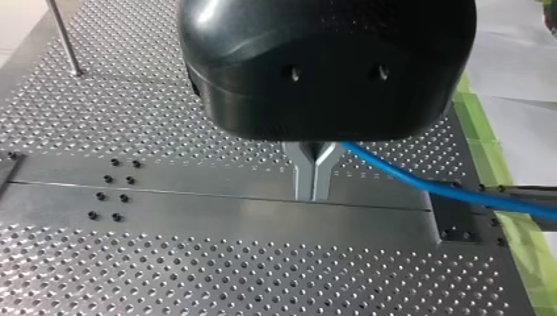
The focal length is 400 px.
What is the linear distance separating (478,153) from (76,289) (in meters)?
0.588

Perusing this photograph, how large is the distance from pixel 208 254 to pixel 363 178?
24.6 centimetres

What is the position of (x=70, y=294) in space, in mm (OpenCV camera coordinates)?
(-237, 137, 445)

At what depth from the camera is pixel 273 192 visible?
0.553 meters

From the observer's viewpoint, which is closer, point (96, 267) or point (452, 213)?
point (96, 267)

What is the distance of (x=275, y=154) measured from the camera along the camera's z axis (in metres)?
0.599

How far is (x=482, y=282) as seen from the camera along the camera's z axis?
0.487 m

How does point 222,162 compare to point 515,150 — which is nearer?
point 222,162

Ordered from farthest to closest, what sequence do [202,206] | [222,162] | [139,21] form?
1. [139,21]
2. [222,162]
3. [202,206]

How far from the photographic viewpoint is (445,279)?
1.594 ft

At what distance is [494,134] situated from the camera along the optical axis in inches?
25.91

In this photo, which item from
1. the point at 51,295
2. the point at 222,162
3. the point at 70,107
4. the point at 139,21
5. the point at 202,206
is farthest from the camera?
the point at 139,21

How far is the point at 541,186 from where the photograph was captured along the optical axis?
59.3 centimetres

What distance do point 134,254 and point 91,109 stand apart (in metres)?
0.280

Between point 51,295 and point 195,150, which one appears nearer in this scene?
point 51,295

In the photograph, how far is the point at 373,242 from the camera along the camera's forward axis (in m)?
0.513

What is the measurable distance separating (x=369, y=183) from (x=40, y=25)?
2.283 feet

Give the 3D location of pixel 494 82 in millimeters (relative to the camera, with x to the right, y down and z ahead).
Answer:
(399, -166, 757)

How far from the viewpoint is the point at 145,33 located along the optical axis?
781 mm

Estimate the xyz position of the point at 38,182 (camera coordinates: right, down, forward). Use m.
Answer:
(-0.328, 0.016, 0.538)

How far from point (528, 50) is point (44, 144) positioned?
94.3 cm

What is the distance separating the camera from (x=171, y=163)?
574mm

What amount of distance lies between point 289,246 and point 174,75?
1.268 ft
